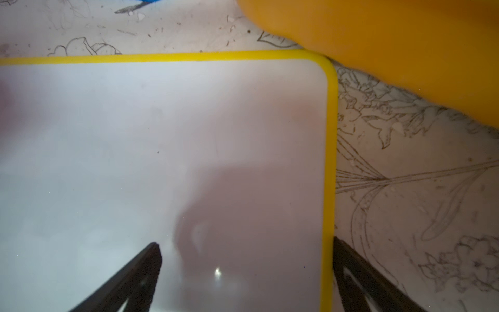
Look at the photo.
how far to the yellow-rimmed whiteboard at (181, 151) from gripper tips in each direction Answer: Left by 1.7 inches, up by 1.4 inches and forward by 1.7 inches
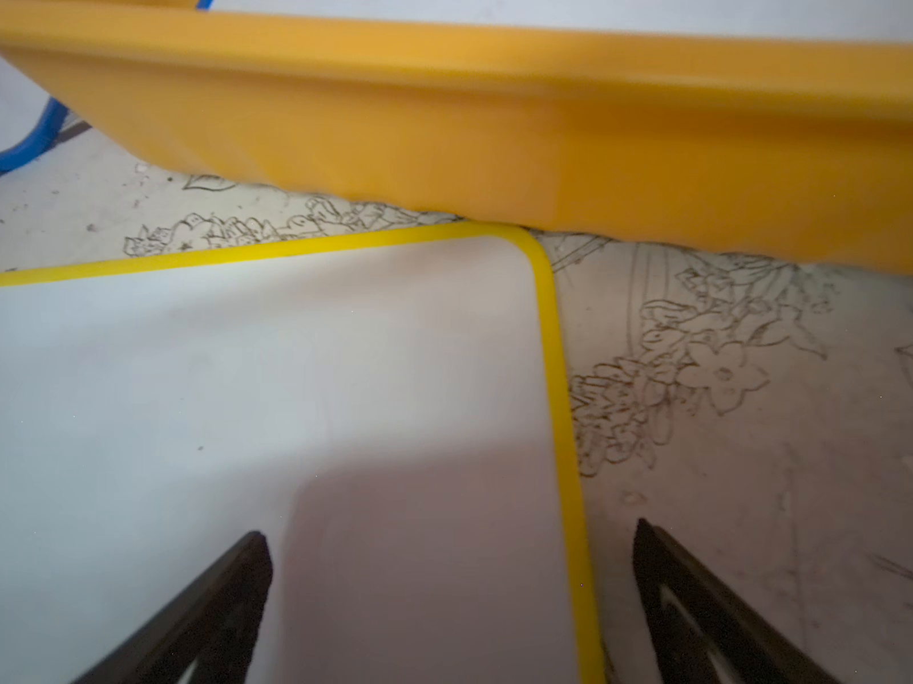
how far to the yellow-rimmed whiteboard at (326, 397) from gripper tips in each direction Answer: Left by 1.6 inches, up by 0.7 inches and forward by 1.5 inches
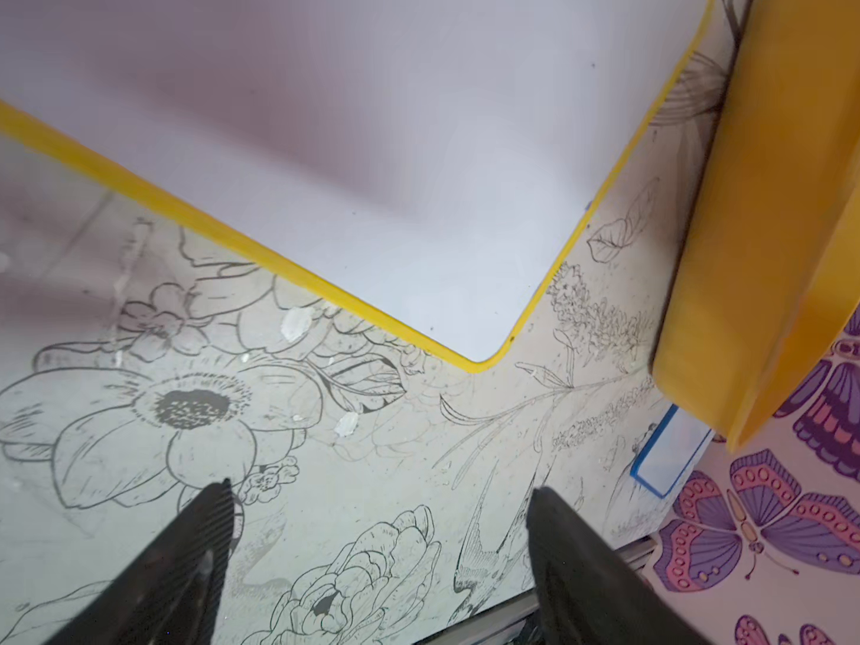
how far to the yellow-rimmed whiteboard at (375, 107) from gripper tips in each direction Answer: Left by 0.1 inches, up by 3.1 inches and forward by 3.0 inches
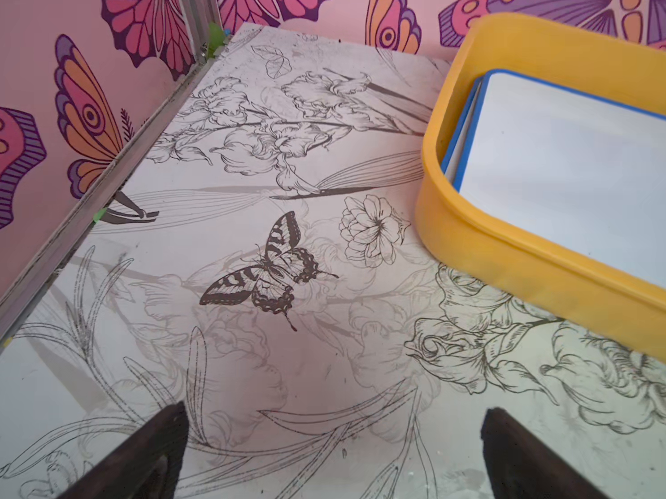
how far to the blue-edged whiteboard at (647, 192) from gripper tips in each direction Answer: Right by 9.2 inches, up by 0.9 inches and forward by 6.2 inches
